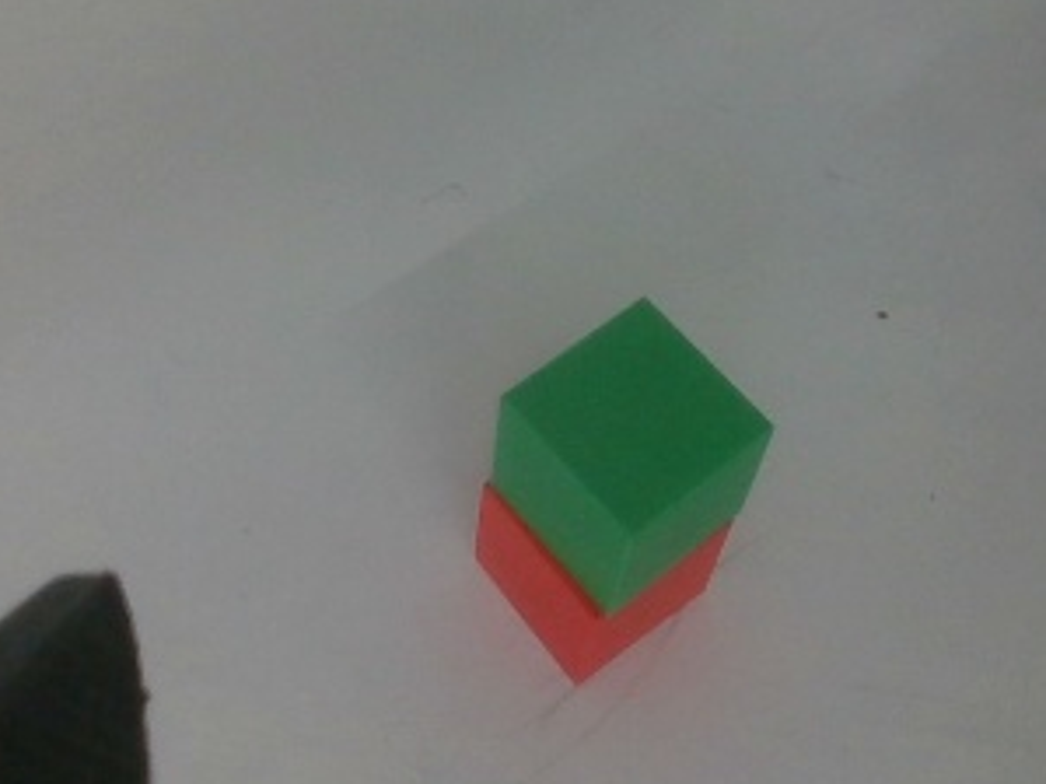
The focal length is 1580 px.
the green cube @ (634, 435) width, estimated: 6 centimetres
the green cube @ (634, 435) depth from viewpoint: 39 centimetres
